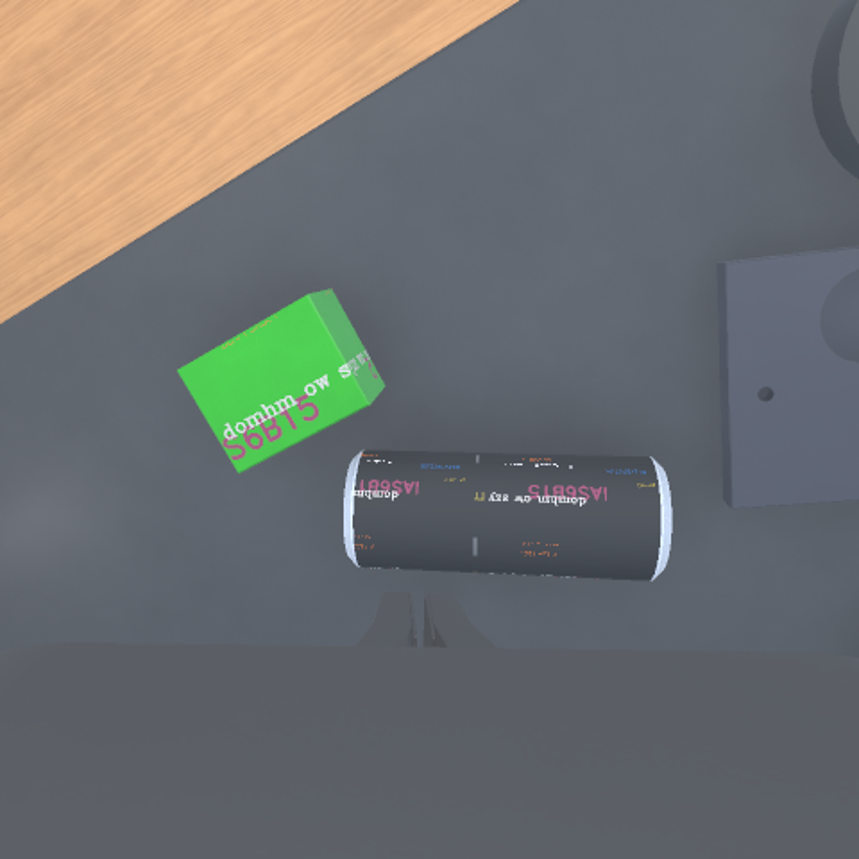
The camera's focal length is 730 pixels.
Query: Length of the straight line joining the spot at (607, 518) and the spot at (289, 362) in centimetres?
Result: ~14.4 cm
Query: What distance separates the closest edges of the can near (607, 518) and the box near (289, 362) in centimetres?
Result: ~1.9 cm
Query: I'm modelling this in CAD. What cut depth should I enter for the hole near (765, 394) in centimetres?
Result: ~0.6 cm
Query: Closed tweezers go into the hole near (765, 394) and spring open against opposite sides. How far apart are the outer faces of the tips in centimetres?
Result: ~0.6 cm
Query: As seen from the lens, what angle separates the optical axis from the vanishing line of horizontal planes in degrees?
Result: ~75 degrees
